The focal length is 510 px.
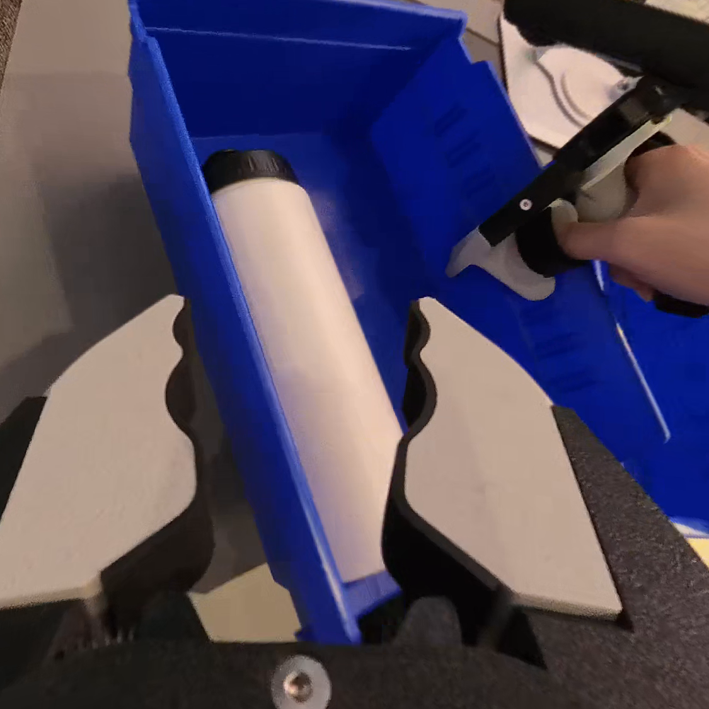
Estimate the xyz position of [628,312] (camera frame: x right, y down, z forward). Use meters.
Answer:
(0.269, -0.047, 0.539)

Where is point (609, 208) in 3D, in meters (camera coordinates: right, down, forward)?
(0.133, -0.080, 0.283)

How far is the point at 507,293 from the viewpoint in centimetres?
34.2

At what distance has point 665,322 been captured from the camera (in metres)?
0.53

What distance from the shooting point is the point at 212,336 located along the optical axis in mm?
219

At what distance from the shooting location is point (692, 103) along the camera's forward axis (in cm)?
24.6

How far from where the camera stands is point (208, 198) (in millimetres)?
178

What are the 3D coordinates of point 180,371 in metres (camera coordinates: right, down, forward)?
(-0.034, 0.003, 0.096)

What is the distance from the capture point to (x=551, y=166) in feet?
0.87

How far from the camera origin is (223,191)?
23.3 cm

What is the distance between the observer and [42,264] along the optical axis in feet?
0.87

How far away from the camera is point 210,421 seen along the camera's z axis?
30.1cm
